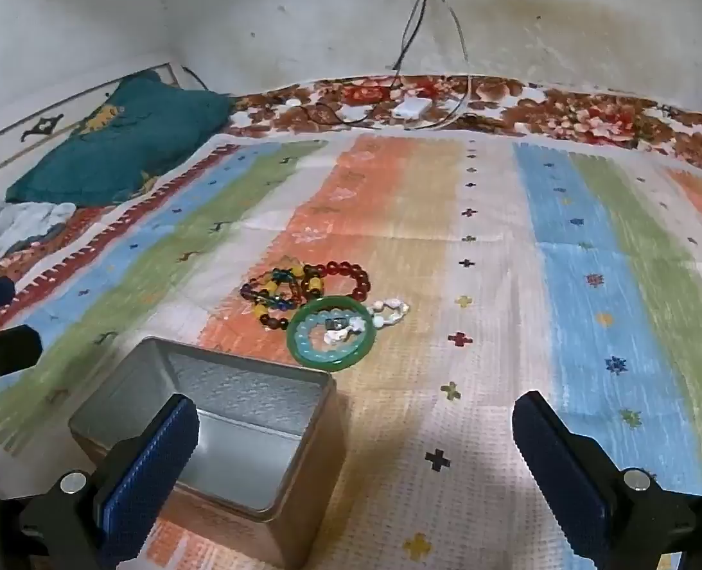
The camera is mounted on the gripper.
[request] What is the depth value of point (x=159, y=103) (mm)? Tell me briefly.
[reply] The distance between the lens and point (x=159, y=103) is 940 millimetres.
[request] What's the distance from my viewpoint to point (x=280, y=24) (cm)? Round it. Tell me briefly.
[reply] Point (x=280, y=24) is at a depth of 103 centimetres.
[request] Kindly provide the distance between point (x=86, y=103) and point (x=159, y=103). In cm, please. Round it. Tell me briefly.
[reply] In the real scene, point (x=86, y=103) and point (x=159, y=103) are separated by 24 centimetres, point to point.
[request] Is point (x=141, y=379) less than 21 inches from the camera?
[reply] Yes.
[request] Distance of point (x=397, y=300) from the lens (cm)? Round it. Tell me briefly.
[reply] The range from the camera to point (x=397, y=300) is 36 centimetres.
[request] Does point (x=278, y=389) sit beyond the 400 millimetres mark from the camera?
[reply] No.
